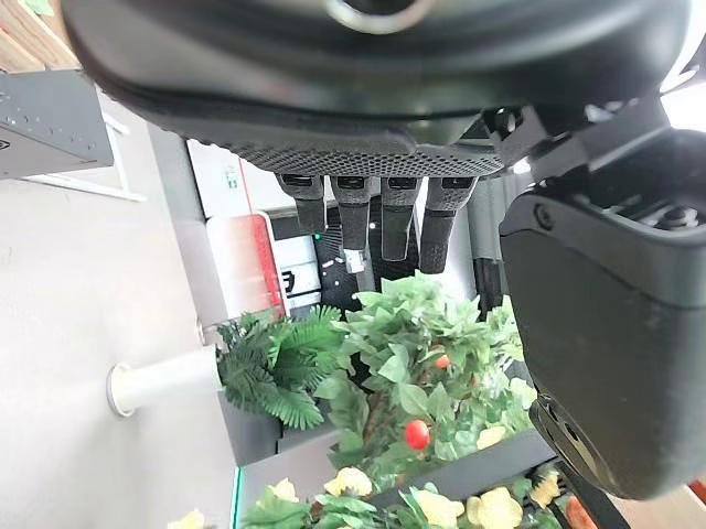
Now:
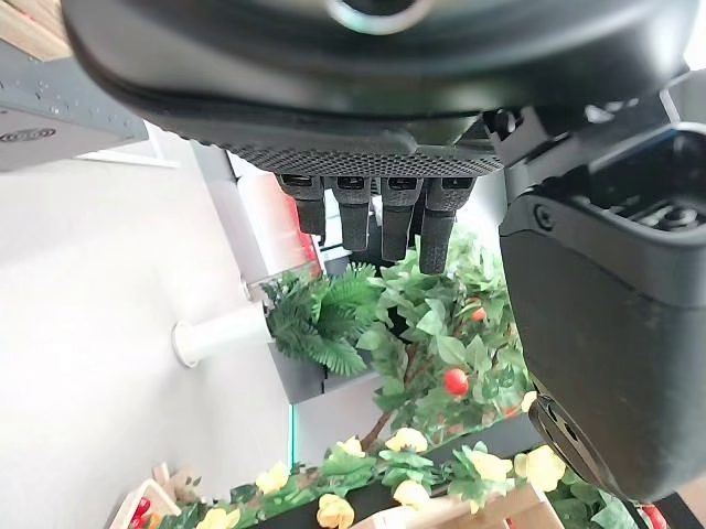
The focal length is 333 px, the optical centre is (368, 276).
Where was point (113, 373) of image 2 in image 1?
[29, 417]
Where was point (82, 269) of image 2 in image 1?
[14, 296]
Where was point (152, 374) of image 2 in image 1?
[76, 422]
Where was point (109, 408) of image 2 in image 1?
[19, 459]
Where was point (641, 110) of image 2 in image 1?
on the gripper
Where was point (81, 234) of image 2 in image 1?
[20, 259]
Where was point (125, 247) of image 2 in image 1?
[69, 277]
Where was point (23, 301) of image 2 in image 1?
out of view
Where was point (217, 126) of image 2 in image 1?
on the gripper
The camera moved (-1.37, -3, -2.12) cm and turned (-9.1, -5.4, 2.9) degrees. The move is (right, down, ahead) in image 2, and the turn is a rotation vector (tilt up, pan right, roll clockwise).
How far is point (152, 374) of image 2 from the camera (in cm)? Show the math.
Same point in image 1: (76, 422)
Lens distortion: small
With the camera's turn undone = (76, 422) rotated by (9.1, 5.4, -2.9) degrees = (146, 367)
Shift in y = 367 - 374 = -7 px, too small to triangulate
Estimated depth: about 135.9 cm
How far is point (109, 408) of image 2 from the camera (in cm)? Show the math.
Same point in image 1: (19, 459)
Lens distortion: too large to triangulate
Estimated depth: about 108.9 cm
